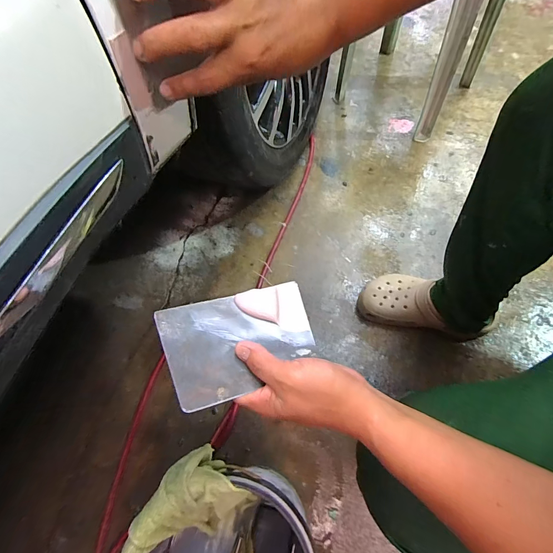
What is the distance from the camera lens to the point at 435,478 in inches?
9.21

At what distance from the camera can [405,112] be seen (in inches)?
37.58

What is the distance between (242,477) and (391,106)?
1056 millimetres

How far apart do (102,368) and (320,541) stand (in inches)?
21.21

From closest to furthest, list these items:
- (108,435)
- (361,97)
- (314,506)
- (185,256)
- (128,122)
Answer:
(128,122) → (314,506) → (108,435) → (185,256) → (361,97)

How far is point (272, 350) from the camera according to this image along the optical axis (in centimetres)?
30.3

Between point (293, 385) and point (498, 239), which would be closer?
point (293, 385)

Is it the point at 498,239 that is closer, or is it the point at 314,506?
the point at 498,239

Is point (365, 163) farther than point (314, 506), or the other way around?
point (365, 163)

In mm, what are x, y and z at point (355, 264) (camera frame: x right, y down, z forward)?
(197, -29, 763)

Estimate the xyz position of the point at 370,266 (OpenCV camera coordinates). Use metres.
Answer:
(0.232, -0.023, 0.755)

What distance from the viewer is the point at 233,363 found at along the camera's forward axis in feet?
0.958

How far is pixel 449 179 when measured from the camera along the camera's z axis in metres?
0.835

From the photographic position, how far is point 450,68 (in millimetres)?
743

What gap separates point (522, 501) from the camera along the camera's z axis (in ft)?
0.728

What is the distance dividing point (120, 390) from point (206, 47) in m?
0.662

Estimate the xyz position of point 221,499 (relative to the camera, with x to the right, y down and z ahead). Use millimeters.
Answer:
(-65, 270, 385)

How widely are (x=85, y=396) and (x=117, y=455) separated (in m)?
0.132

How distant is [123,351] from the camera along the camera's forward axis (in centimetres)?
72.4

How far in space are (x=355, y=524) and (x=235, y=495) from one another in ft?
0.972

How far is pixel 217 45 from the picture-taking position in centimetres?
25.2

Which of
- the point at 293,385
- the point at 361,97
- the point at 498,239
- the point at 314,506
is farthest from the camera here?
the point at 361,97

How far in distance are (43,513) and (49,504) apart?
1.4cm
